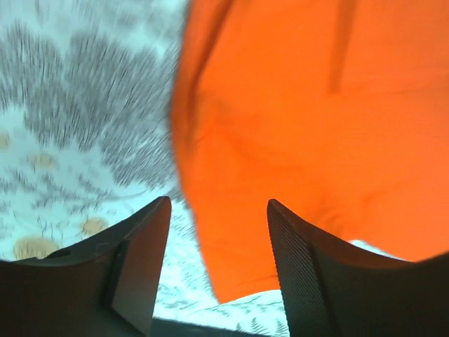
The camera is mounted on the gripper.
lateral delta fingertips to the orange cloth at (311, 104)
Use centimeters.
7.0 cm right
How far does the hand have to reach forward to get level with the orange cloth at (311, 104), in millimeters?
approx. 89 mm
